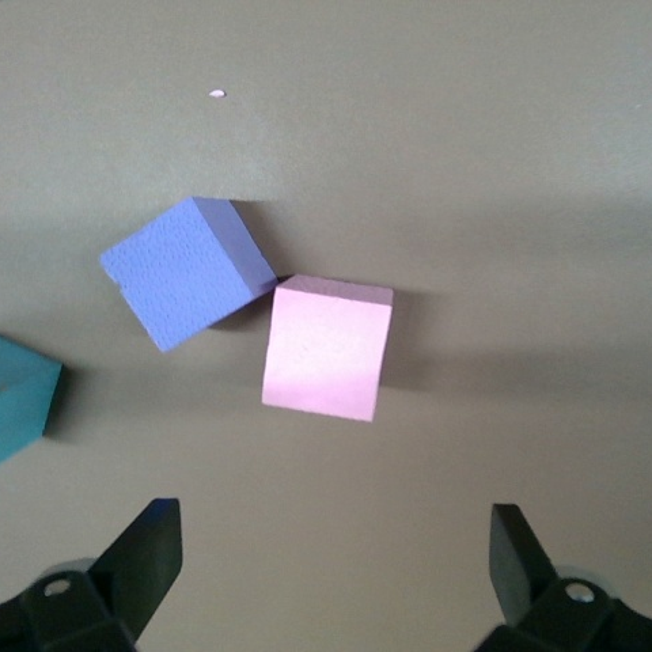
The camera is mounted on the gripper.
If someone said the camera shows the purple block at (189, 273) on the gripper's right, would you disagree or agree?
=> Disagree
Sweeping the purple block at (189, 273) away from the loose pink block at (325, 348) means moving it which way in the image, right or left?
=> Left
